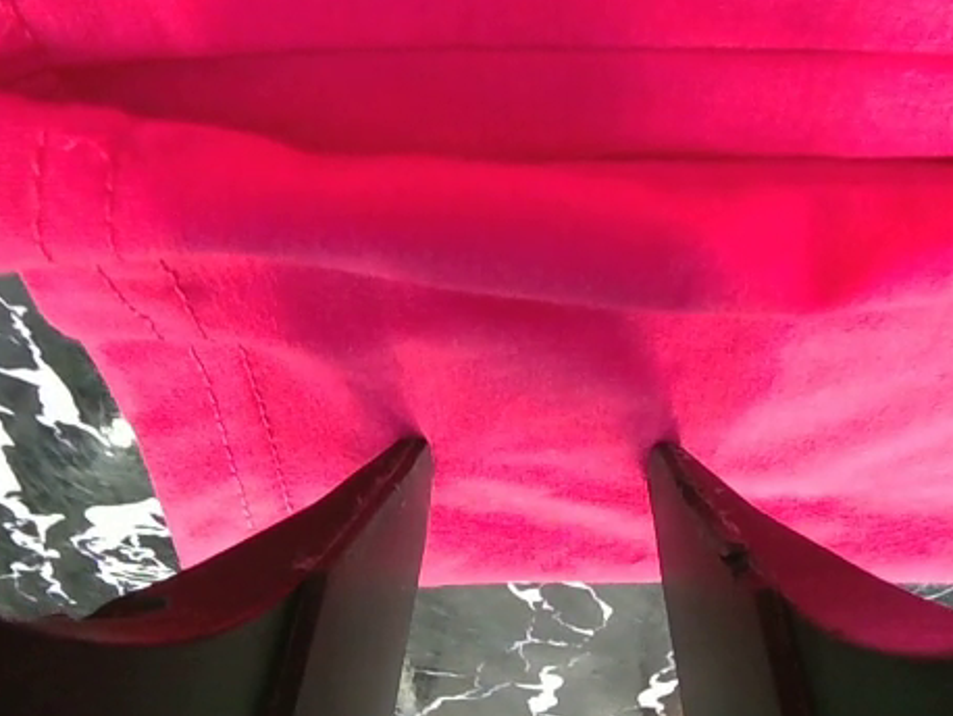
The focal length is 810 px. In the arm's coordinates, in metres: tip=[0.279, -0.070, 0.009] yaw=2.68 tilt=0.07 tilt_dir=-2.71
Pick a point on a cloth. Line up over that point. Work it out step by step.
Cloth: pixel (781, 159)
Going straight down, the gripper lands at: (535, 460)
Error right in the picture ≈ 0.031 m
Error up in the picture ≈ 0.063 m
Picture right, in the arm's axes = (cos(yaw), sin(yaw)) = (cos(2.68), sin(2.68)) = (-0.895, 0.445)
Picture up, in the arm's axes = (-sin(yaw), cos(yaw)) = (-0.445, -0.895)
Move = error right × picture right + error up × picture up = 0.031 × (-0.895, 0.445) + 0.063 × (-0.445, -0.895) = (-0.056, -0.043) m
Goal = tip + move = (0.279, -0.070) + (-0.056, -0.043) = (0.223, -0.113) m
Length of the move = √((-0.056)² + (-0.043)²) = 0.071 m
Lined up already (within 0.02 m)? 0.071 ≥ 0.02, so no
